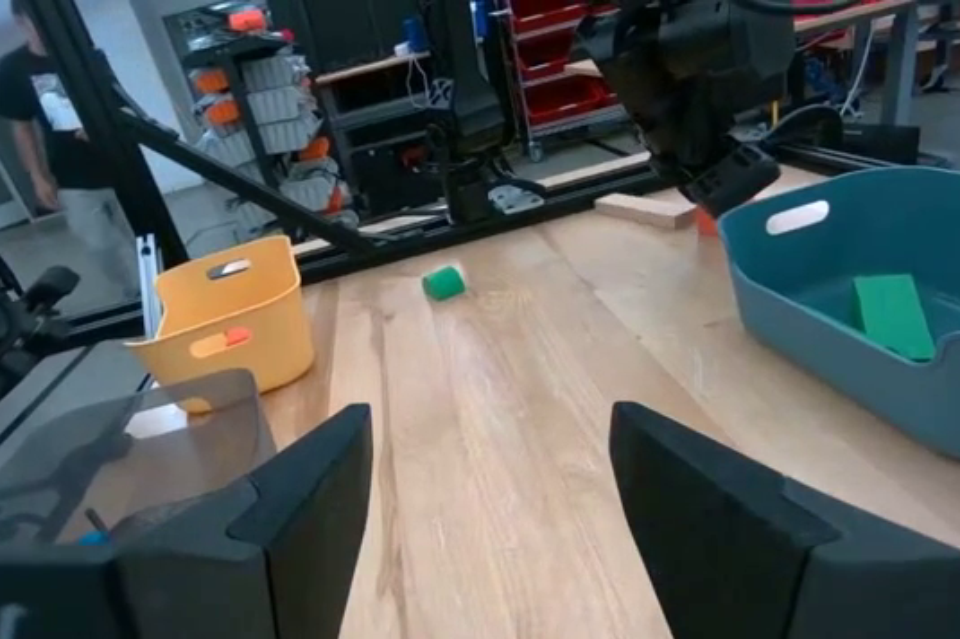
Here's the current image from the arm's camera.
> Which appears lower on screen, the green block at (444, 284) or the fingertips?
the fingertips
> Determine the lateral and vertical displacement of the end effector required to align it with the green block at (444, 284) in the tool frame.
1 millimeter to the left, then 103 millimeters down
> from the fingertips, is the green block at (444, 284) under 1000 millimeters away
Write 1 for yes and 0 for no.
1
